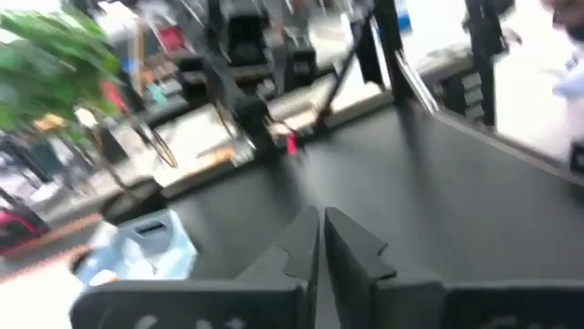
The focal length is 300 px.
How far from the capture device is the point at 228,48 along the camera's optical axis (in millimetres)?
401

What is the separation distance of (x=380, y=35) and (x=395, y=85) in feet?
0.40

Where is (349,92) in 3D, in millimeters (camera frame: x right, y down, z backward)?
(145, -197, -785)

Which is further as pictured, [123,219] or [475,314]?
[123,219]

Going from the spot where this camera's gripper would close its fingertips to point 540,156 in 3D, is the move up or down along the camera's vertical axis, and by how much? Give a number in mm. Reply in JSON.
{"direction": "up", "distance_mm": 33}

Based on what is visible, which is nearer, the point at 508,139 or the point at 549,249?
the point at 549,249

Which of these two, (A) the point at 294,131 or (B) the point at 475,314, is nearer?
(B) the point at 475,314

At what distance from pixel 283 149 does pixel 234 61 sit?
326 millimetres

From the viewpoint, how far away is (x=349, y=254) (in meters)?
0.07

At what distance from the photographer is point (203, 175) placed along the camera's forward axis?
72.2 cm

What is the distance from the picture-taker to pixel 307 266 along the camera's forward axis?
0.06 meters

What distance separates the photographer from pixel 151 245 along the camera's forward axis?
532mm

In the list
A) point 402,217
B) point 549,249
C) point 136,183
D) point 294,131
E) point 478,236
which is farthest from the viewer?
point 294,131

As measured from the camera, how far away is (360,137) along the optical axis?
0.62 m

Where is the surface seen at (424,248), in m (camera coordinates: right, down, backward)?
(0.156, 0.097, -0.352)

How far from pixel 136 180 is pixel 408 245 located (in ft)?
1.78

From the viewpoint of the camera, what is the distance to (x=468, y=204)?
38.0 centimetres

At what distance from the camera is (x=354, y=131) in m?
0.65

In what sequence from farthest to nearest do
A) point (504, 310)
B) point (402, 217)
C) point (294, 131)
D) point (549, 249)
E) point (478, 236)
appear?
point (294, 131) → point (402, 217) → point (478, 236) → point (549, 249) → point (504, 310)

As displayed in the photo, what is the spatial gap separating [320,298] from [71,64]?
47.2 cm

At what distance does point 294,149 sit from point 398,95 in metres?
0.28

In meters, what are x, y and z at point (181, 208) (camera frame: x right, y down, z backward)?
(-0.249, 0.091, -0.646)

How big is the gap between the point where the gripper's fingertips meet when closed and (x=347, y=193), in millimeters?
388

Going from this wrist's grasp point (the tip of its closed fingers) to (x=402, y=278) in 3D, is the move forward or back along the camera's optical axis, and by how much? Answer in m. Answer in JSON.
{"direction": "back", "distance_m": 0.052}

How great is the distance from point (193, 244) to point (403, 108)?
51.7 cm

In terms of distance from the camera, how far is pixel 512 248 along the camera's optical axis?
31.3 cm

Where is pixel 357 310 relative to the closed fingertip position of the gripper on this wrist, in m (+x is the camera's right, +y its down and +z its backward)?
(0.004, 0.014, 0.042)
